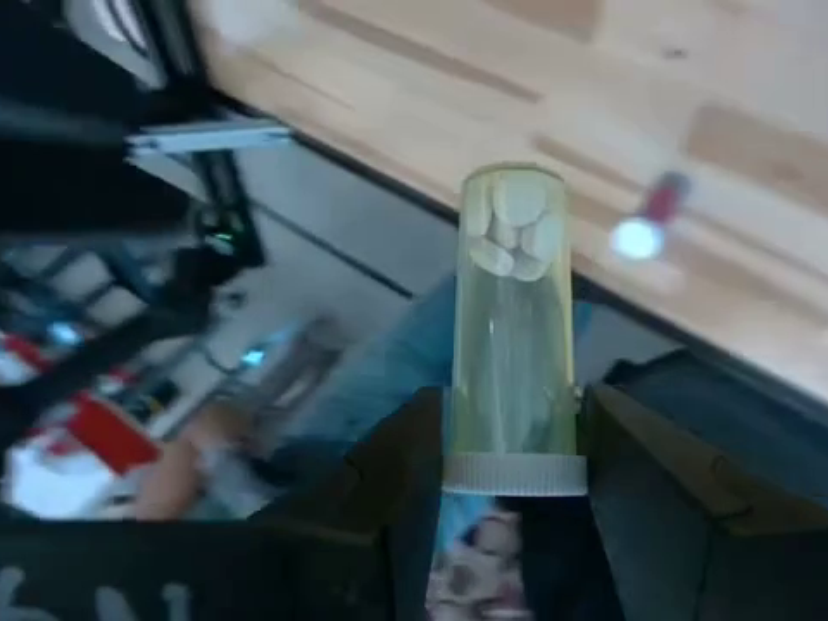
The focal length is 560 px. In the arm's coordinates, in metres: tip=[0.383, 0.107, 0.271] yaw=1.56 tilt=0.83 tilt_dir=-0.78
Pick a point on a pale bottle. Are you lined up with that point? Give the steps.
Pale bottle: at (509, 319)
Going straight down, the gripper lands at: (513, 408)
Error right in the image ≈ -0.007 m
Error up in the image ≈ 0.014 m
Image right, in the arm's axes = (cos(yaw), sin(yaw)) = (cos(1.56), sin(1.56)) = (0.011, 1.000)
Image up, in the arm's axes = (-sin(yaw), cos(yaw)) = (-1.000, 0.011)
Move = error right × image right + error up × image up = -0.007 × (0.011, 1.000) + 0.014 × (-1.000, 0.011) = (-0.014, -0.007) m
New position = tip + move = (0.383, 0.107) + (-0.014, -0.007) = (0.369, 0.100) m
Length of the move = √((-0.014)² + (-0.007)²) = 0.016 m
Lined up (within 0.02 m)? 0.016 < 0.02, so yes
